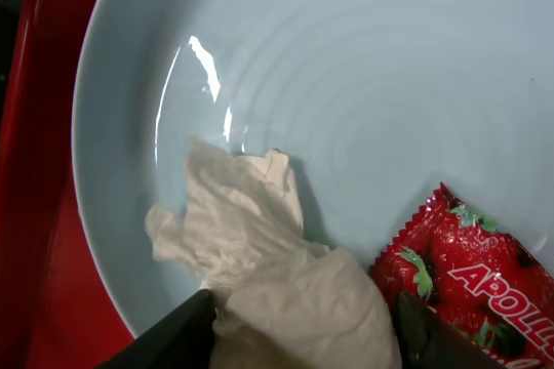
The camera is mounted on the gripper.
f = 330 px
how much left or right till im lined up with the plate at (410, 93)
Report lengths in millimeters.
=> Right 33 mm
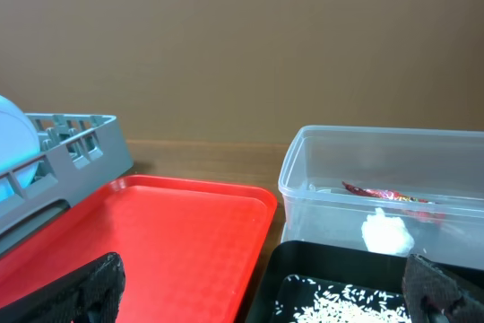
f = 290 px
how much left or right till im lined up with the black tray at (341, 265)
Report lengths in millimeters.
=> Right 79 mm
